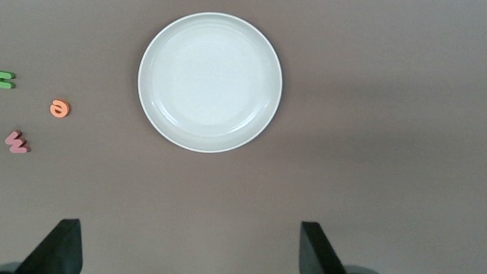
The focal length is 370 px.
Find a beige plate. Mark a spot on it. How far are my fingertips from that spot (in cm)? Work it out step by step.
Where the fingertips would meet: pixel (194, 230), depth ≈ 16.4 cm
Beige plate: pixel (209, 81), depth ≈ 53.4 cm
Forward = object depth - fingertip depth = 53.4 - 16.4 = 37.0 cm
Right of the fingertips ≈ -0.2 cm
Down from the fingertips ≈ -7.9 cm
Straight-line distance = √(forward² + right² + down²) = √(37.0² + (-0.2)² + (-7.9)²) = 37.8 cm
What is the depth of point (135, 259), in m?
0.615
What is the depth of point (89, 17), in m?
0.514
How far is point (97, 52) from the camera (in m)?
0.527
